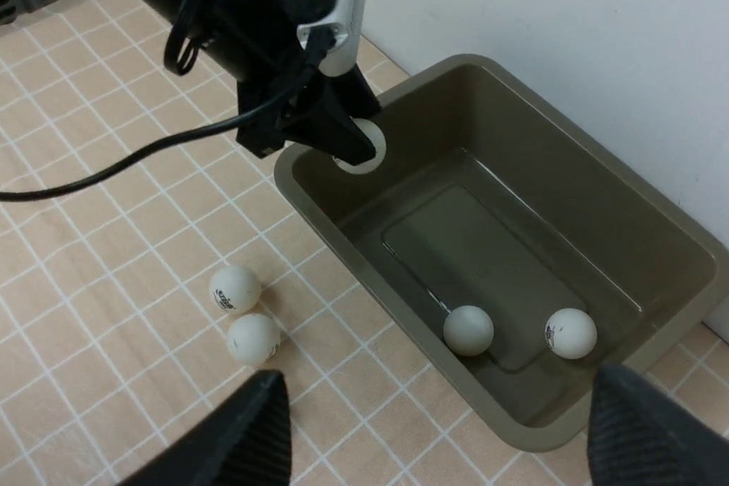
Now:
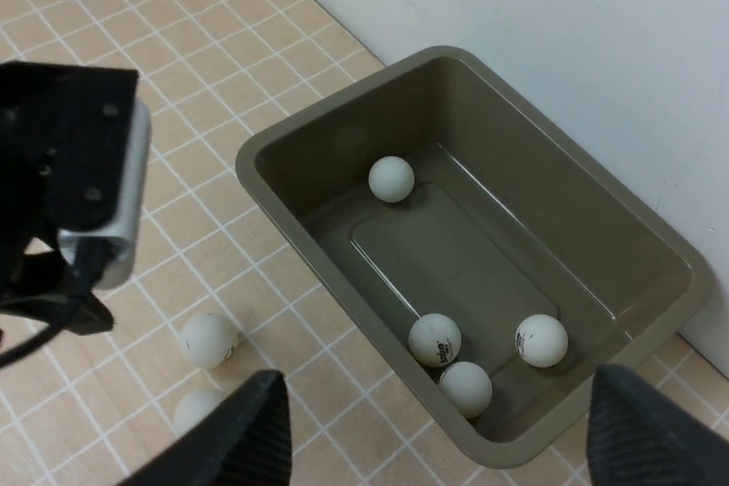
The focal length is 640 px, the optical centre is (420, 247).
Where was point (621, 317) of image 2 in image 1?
[648, 310]
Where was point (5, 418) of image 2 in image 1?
[67, 416]
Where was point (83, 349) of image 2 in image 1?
[136, 350]
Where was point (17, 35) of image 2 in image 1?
[63, 59]
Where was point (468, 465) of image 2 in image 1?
[504, 452]
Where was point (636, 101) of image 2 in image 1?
[655, 99]
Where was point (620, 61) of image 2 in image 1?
[638, 62]
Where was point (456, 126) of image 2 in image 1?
[481, 131]
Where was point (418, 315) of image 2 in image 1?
[449, 310]
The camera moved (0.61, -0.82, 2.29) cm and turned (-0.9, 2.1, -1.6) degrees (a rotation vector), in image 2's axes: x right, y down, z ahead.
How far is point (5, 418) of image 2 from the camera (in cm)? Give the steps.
Same point in image 1: (67, 416)
Lens distortion: small
Corrected for the turn = (67, 416) rotated by (0.9, -2.1, 1.6) degrees = (33, 398)
Parallax in x = 33 - 5 = 28 px
Pixels from centre = 33 - 420 = -387 px
Depth = (focal length * move right - pixels from centre * move ahead) / parallax = (640 * 0.61 - (-387) * 2.29) / 28 = (390.4 - (-886.23)) / 28 = 1276.63 / 28 = 45.6 cm
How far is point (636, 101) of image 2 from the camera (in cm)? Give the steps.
Same point in image 1: (655, 99)
Lens distortion: small
Corrected for the turn = (655, 99) rotated by (0.9, -2.1, 1.6) degrees = (634, 97)
Parallax in y = 97 - 101 = -4 px, too small to triangulate
Depth ~ 44.4 cm
